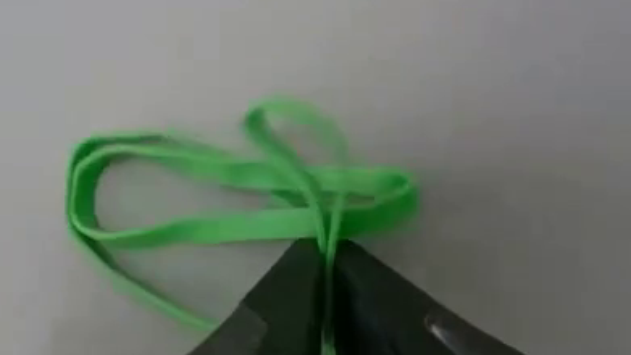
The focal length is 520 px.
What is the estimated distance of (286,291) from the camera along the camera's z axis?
0.080 metres

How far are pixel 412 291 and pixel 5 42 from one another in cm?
11.3

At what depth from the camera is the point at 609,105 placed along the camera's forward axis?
0.123 metres

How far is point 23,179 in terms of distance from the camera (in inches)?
4.86

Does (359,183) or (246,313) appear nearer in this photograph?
(246,313)

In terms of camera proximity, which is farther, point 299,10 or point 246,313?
point 299,10

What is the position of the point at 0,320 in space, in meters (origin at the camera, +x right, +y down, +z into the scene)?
(-0.078, 0.035, 0.123)

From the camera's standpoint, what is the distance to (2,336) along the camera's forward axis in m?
0.123

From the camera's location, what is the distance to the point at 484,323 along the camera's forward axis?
0.402 feet

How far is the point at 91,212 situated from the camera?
122 millimetres

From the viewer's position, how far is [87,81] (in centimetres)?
12.4

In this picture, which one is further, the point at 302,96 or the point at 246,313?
the point at 302,96

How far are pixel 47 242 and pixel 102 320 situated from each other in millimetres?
23

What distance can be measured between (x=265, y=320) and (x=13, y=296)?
87 millimetres

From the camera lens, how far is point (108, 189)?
123mm

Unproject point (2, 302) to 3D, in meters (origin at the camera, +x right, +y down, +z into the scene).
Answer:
(-0.077, 0.031, 0.123)

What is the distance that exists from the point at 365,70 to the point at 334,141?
0.059ft

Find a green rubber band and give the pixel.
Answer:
[239,194]
